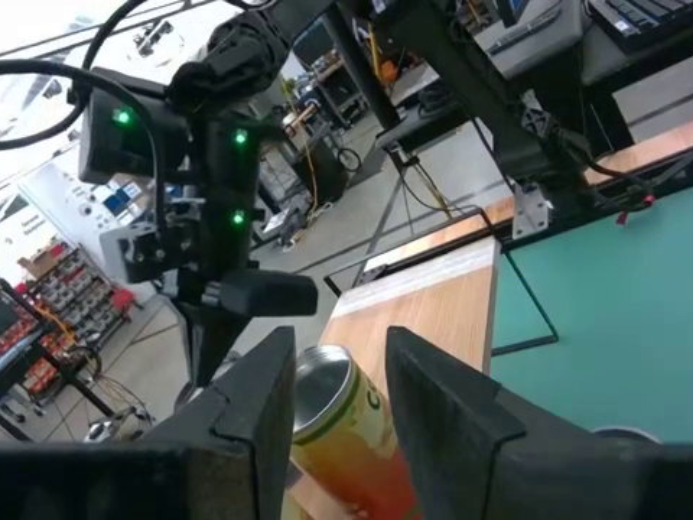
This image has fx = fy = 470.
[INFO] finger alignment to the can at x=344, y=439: 13 mm right; 116 mm down.
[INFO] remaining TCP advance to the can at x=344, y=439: 103 mm.
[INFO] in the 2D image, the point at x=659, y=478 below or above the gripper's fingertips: Below.
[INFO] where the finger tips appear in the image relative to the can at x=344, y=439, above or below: Above.
